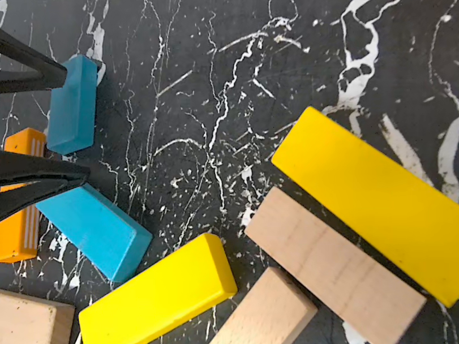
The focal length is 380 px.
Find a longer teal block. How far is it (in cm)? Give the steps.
Location: (94, 224)
Endpoints: (78, 247), (114, 204)
Apparent size = √((114 − 78)² + (247 − 204)²) = 56 px
True size ≈ 3.3 cm
Distance = focal length × true size / apparent size = 380 × 3.3 / 56 = 22.4 cm
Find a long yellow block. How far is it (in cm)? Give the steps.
Location: (411, 222)
Endpoints: (359, 234), (407, 171)
Apparent size = √((407 − 359)² + (234 − 171)²) = 79 px
True size ≈ 2.9 cm
Distance = focal length × true size / apparent size = 380 × 2.9 / 79 = 13.9 cm
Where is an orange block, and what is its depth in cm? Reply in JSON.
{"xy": [19, 229], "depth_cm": 25.5}
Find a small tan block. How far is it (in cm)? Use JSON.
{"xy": [19, 323], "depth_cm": 23.5}
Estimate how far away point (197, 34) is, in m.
0.239
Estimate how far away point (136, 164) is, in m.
0.239
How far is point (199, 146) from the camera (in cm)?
21.9
